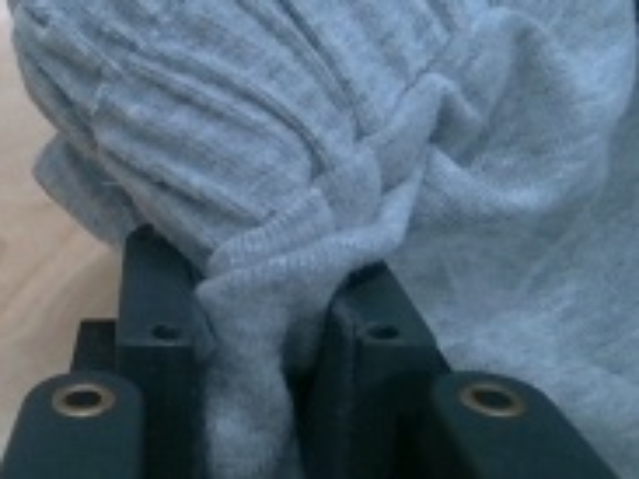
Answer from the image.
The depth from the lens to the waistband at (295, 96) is 9.5 cm.
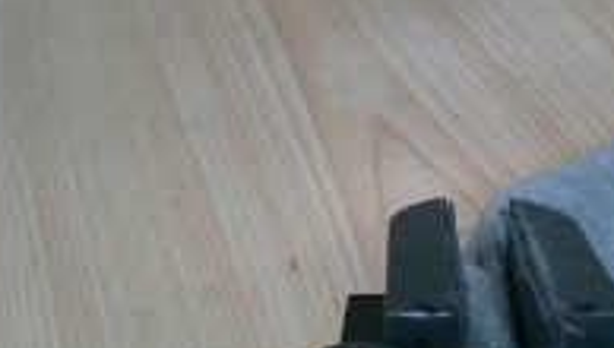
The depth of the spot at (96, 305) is 14.3 cm.
